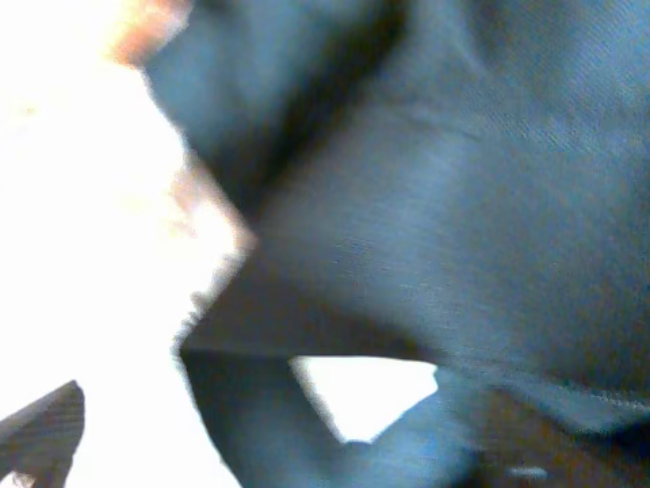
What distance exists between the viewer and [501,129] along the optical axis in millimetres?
124

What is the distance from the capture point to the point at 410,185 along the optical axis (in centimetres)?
11.9

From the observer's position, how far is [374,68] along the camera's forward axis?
0.123 metres

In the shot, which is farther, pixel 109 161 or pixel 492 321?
pixel 109 161

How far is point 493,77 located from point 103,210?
0.130 meters

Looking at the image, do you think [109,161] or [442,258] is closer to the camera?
[442,258]

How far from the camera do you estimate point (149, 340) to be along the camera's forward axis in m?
0.157

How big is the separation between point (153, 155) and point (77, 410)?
0.094m

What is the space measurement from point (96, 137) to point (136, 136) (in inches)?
0.53

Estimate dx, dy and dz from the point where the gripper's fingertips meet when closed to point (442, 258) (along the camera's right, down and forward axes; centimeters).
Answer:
(4.0, -3.0, 2.7)

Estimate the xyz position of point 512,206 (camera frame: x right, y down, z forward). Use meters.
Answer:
(0.051, -0.010, 0.124)

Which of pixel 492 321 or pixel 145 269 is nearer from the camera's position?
pixel 492 321

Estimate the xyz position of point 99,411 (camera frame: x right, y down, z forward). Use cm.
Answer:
(-8.6, 6.4, 16.0)

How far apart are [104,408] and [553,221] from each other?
164 mm

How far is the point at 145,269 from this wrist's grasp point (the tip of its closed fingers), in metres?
0.085

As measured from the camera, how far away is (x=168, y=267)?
0.156m

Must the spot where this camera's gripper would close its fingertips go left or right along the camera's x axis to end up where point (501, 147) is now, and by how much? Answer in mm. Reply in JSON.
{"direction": "right", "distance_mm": 57}

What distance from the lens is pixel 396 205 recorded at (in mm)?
119

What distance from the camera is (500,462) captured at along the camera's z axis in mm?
86

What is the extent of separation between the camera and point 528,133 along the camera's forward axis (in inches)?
4.91

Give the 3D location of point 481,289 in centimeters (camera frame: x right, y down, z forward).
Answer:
(4.3, 1.2, 12.4)

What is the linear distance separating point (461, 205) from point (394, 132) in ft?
0.087

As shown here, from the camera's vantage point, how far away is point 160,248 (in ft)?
0.507
